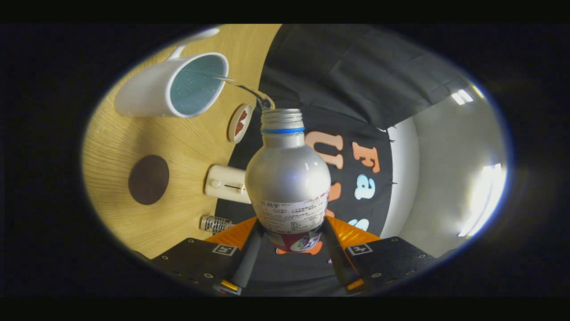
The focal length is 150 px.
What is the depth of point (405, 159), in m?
1.363
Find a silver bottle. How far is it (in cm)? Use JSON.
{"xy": [287, 175], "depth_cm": 8.9}
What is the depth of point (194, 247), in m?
0.066
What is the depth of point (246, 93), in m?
0.553
